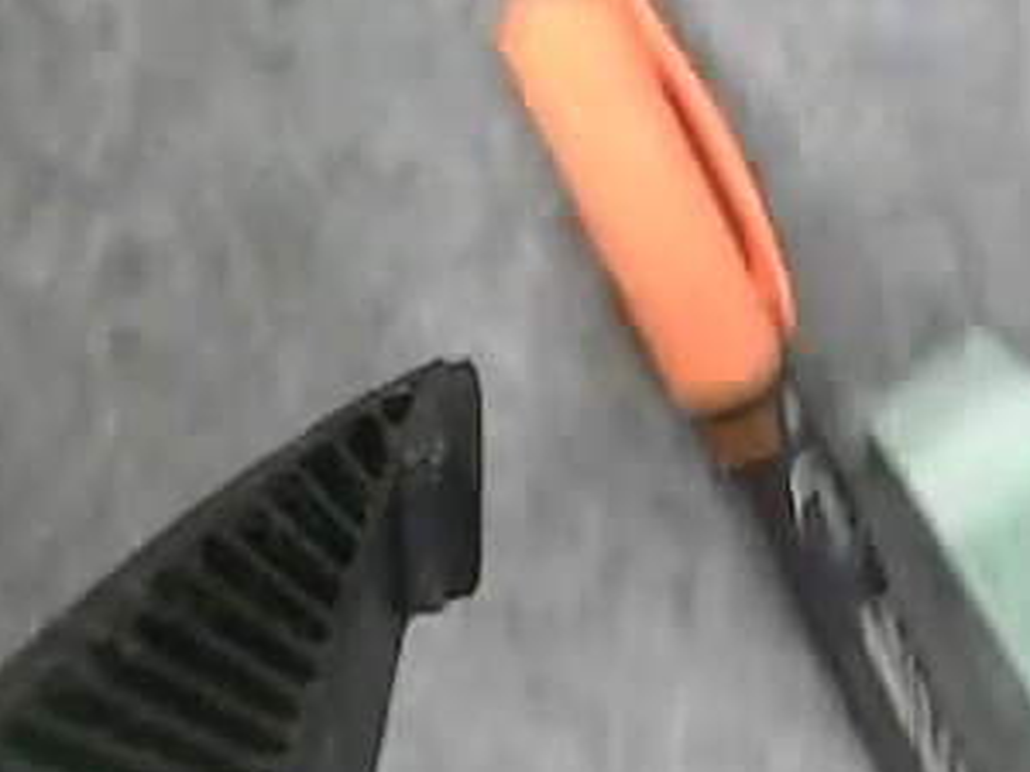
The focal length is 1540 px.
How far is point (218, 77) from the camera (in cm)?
14.8
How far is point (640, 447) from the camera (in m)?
0.16
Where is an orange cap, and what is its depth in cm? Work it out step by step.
Pixel: (643, 152)
Edges: (581, 219), (737, 141)
Size in pixels = √((737 - 581)² + (219 - 141)²) = 174 px
Physical size ≈ 1.7 cm
Distance from the camera = focal length · physical size / size in pixels = 1540 · 1.7 / 174 = 15.0 cm
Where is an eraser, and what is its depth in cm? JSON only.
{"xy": [987, 461], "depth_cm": 14.9}
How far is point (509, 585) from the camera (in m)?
0.16
